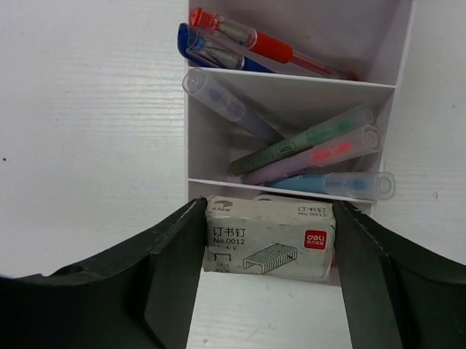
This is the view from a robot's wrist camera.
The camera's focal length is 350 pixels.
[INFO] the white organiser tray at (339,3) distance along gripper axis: 83mm
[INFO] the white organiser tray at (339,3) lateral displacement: 33mm right
